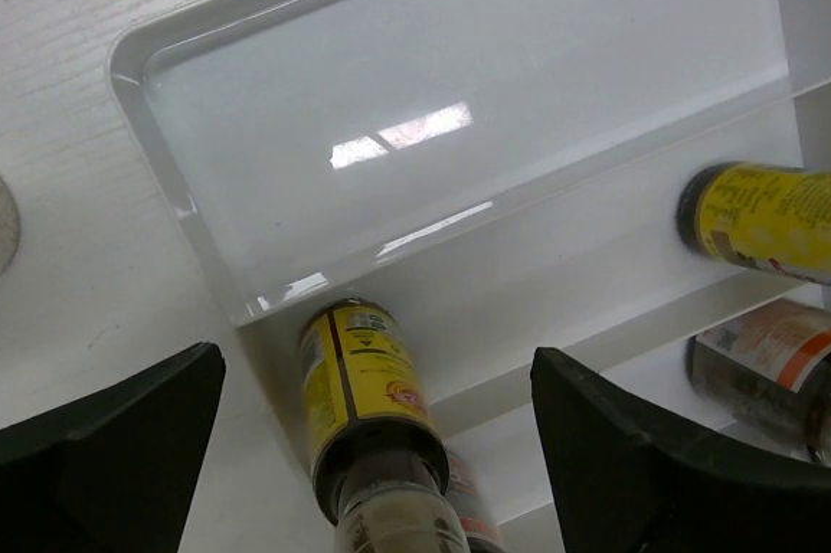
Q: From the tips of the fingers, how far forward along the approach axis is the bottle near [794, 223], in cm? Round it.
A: 6
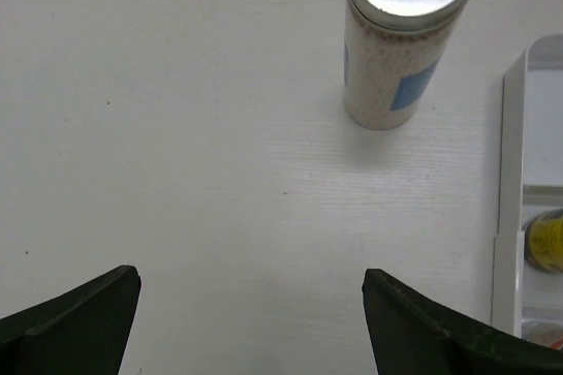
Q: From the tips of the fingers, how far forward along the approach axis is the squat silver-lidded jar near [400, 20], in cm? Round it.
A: 11
